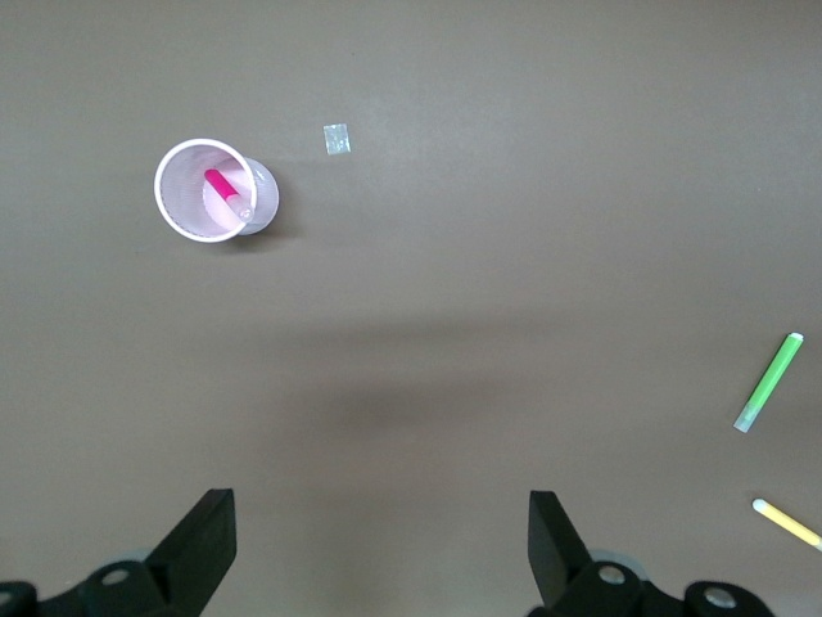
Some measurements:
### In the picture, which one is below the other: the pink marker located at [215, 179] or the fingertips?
The fingertips.

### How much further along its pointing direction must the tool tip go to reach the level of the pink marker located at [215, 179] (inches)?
Around 14.2 inches.

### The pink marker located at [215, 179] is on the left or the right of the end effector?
Left.

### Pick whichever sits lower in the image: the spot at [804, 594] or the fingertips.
The spot at [804, 594].

